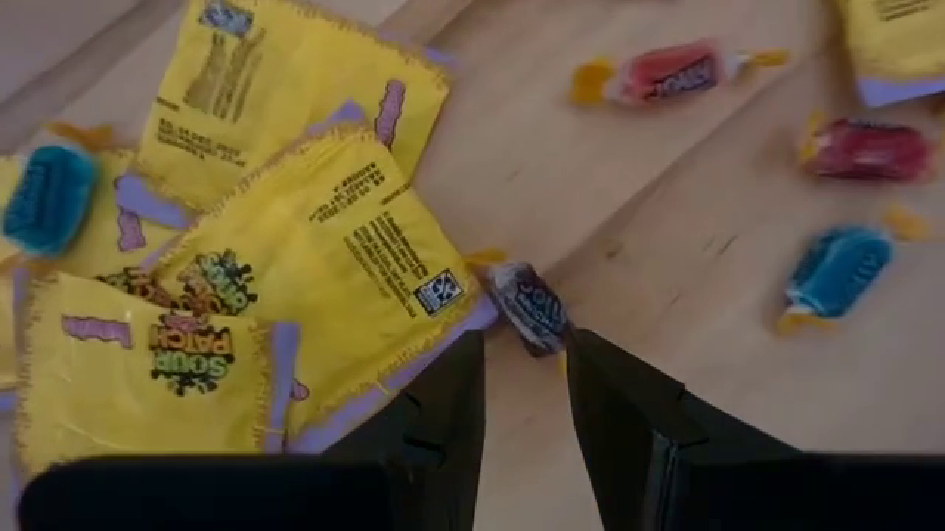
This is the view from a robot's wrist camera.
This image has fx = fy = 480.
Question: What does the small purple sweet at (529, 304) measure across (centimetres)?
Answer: ~1.5 centimetres

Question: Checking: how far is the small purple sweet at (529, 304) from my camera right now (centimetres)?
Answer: ~13.7 centimetres

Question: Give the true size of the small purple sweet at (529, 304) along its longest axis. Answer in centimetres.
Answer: ~3.0 centimetres

